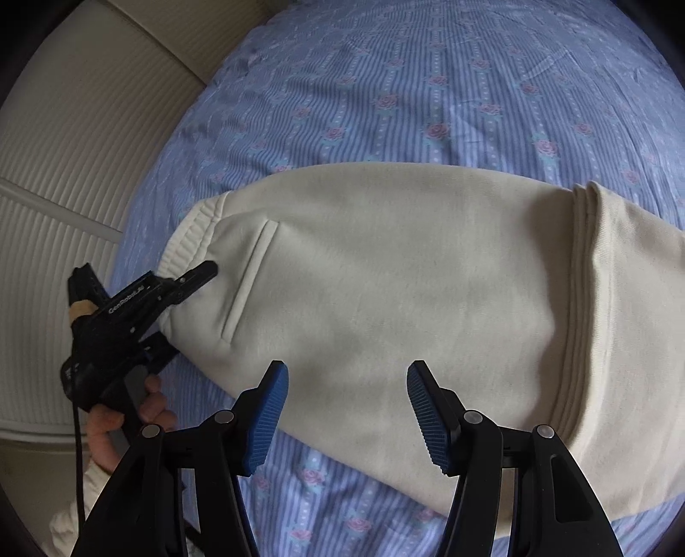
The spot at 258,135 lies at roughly 27.0 cm from the camera.
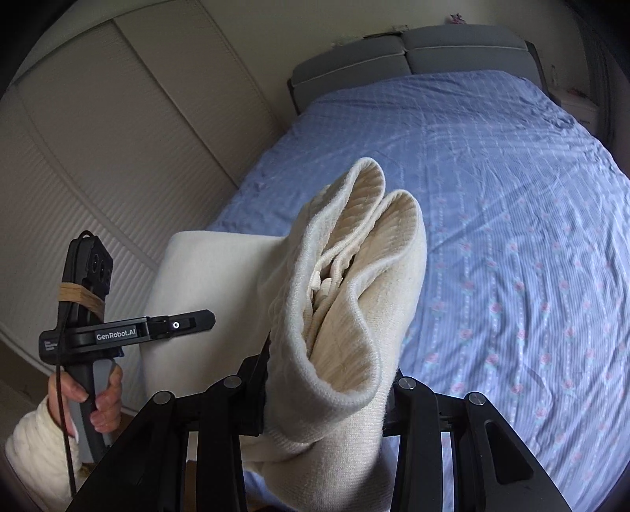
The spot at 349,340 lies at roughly 7.3 cm from the camera.
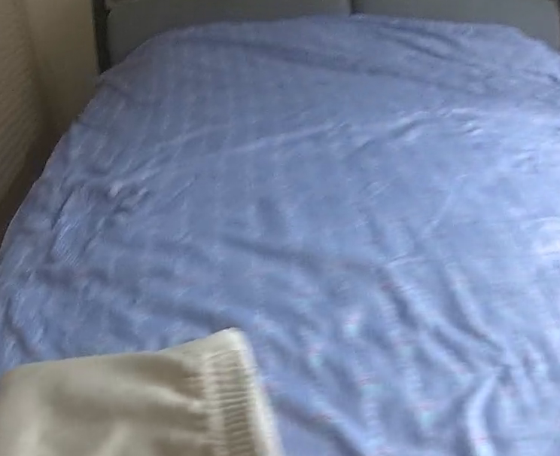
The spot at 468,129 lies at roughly 91.1 cm from the camera.
